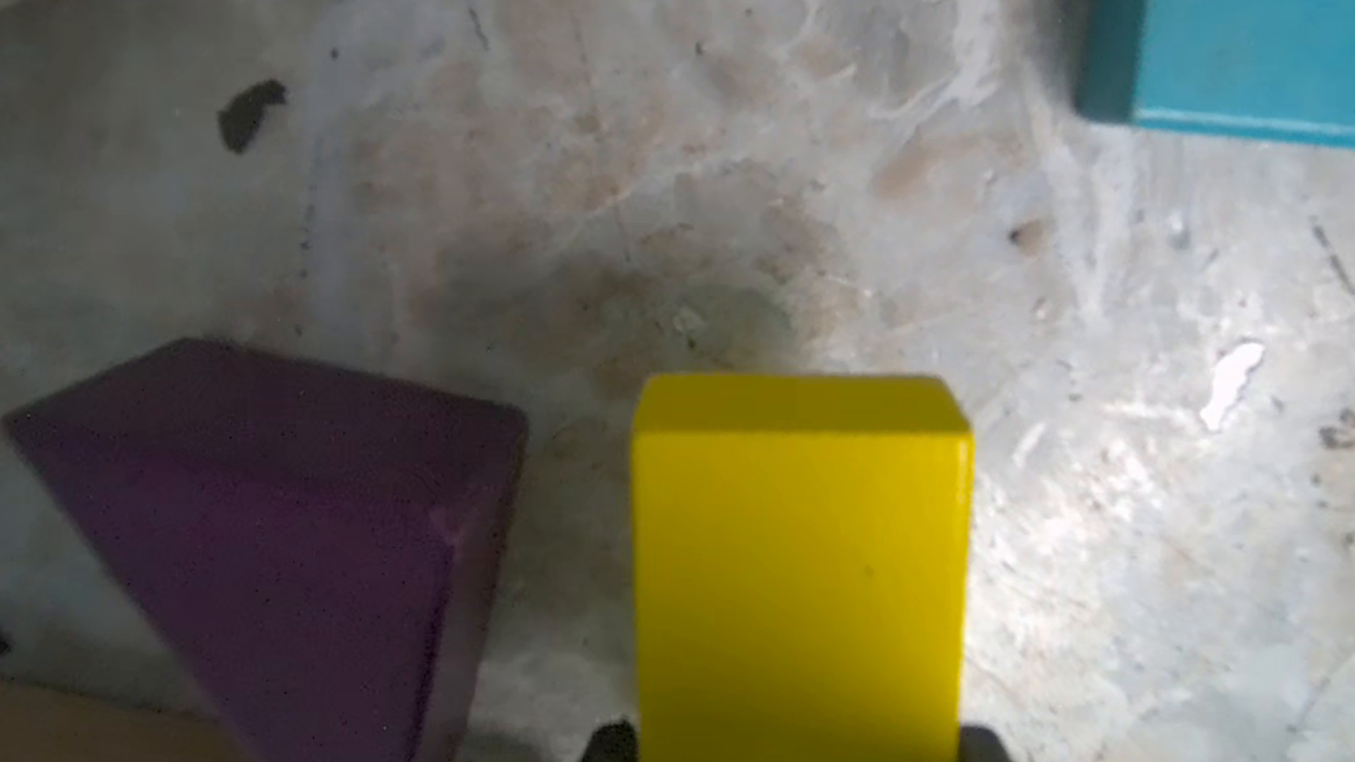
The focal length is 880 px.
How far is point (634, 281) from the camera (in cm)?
10.8
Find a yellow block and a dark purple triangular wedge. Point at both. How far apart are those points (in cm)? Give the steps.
Yellow block: pixel (802, 484), depth ≈ 7.5 cm
Dark purple triangular wedge: pixel (290, 500), depth ≈ 7.9 cm
Difference in the image plane ≈ 4.6 cm
Depth difference = 7.9 - 7.5 = 0.4 cm
Straight-line distance = √(difference in the image plane² + depth difference²) = √(4.6² + 0.4²) = 4.6 cm
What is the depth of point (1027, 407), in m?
0.113
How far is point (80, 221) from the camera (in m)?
0.103
